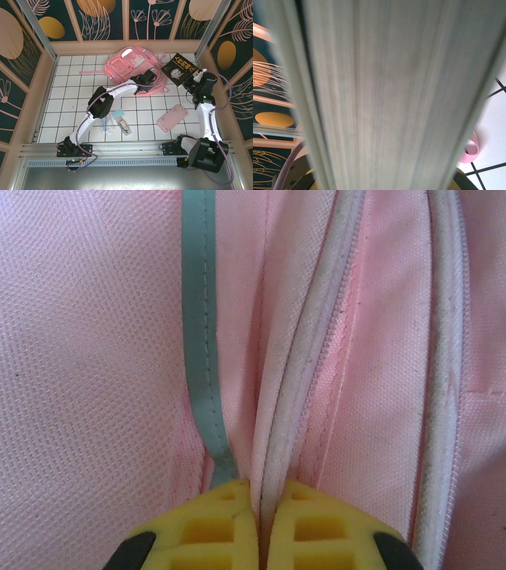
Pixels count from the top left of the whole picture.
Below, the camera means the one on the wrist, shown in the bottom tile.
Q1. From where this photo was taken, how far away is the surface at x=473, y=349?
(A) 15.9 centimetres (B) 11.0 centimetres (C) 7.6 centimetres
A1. B

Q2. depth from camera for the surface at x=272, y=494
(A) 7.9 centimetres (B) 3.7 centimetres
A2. A

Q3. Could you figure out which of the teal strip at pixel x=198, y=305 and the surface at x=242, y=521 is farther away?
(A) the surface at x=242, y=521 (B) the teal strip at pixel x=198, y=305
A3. B

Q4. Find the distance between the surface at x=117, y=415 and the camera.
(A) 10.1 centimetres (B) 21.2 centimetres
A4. A

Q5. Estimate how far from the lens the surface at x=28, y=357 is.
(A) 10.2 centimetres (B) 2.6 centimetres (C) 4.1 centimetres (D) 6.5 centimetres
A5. A

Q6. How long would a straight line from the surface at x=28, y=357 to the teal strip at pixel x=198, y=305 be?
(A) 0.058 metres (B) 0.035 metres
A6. A

